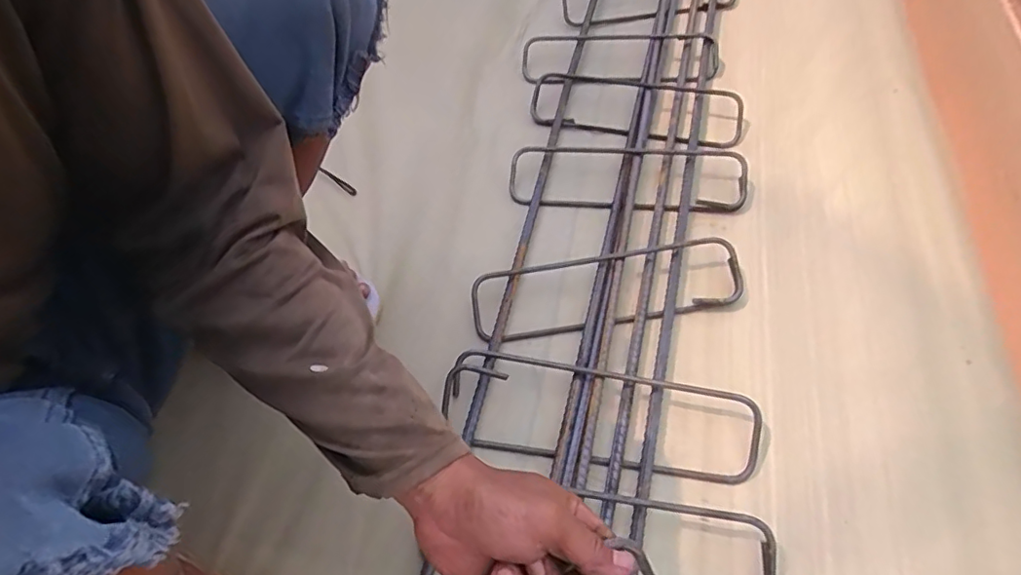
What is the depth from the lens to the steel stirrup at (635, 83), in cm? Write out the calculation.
Opposite edges: (531, 97), (742, 123)
Physical size across the line of sight: about 31.4 cm
Size in the image = sqrt((742 - 531)^2 + (123 - 97)^2) = 213 px
Focal length: about 540 px
Distance from the camera = focal length * physical size / size in the image = 540 * 31.4 / 213 = 79.6 cm
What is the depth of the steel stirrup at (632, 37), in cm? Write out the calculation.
Opposite edges: (522, 58), (718, 55)
Physical size across the line of sight: about 30.9 cm
Size in the image = sqrt((718 - 522)^2 + (58 - 55)^2) = 196 px
Distance from the camera = focal length * physical size / size in the image = 540 * 30.9 / 196 = 85.1 cm
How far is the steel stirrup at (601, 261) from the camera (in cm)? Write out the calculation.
Opposite edges: (473, 311), (741, 268)
Physical size across the line of sight: about 31.1 cm
Size in the image = sqrt((741 - 473)^2 + (311 - 268)^2) = 271 px
Distance from the camera = focal length * physical size / size in the image = 540 * 31.1 / 271 = 62.0 cm
